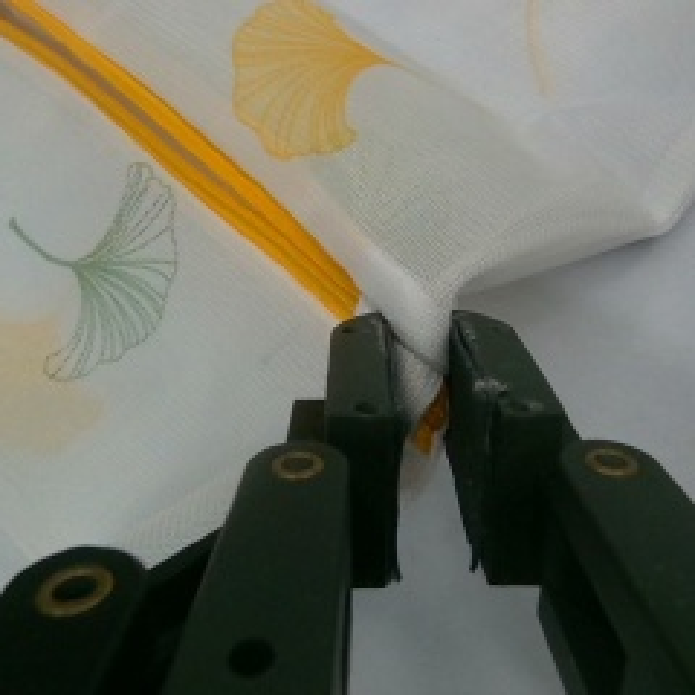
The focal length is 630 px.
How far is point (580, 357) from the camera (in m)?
0.126
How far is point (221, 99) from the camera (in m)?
0.163
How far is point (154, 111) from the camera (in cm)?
16.9
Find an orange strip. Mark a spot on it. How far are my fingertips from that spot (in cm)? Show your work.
Where the fingertips would meet: at (431, 383), depth ≈ 11.2 cm
Orange strip: at (204, 160), depth ≈ 16.1 cm
Ahead = object depth - fingertip depth = 16.1 - 11.2 = 4.9 cm
Right of the fingertips ≈ -5.4 cm
Down from the fingertips ≈ -5.4 cm
Distance = √(ahead² + right² + down²) = √(4.9² + (-5.4)² + (-5.4)²) = 9.1 cm
